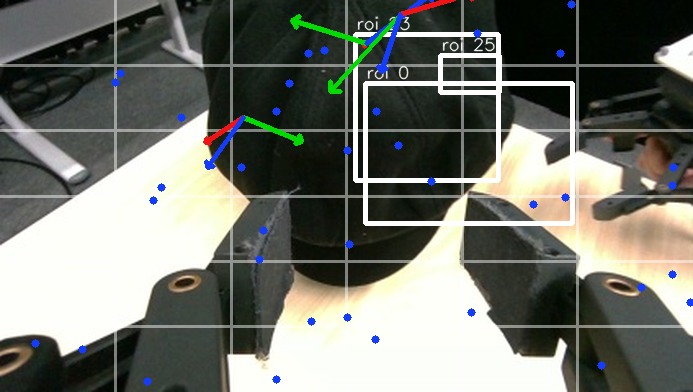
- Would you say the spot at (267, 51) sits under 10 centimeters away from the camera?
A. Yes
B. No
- B
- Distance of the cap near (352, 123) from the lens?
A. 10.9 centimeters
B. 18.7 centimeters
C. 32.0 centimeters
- B
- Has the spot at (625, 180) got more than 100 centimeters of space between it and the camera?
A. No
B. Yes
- A
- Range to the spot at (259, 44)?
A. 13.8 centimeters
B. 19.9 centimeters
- B
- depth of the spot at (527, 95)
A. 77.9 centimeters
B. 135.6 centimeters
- B
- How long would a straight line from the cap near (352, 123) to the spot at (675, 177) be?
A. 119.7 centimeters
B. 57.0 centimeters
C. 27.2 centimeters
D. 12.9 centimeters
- C
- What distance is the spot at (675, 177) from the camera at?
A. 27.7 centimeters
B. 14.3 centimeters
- A
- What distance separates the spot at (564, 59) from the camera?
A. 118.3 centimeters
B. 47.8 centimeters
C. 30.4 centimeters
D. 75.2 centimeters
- A
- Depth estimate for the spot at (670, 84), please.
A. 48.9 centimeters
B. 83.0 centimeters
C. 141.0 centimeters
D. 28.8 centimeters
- D
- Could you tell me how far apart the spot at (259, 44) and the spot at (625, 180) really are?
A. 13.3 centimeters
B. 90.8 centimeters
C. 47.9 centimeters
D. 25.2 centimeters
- C
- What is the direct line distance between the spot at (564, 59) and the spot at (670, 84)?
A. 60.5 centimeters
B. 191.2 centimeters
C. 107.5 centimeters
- C
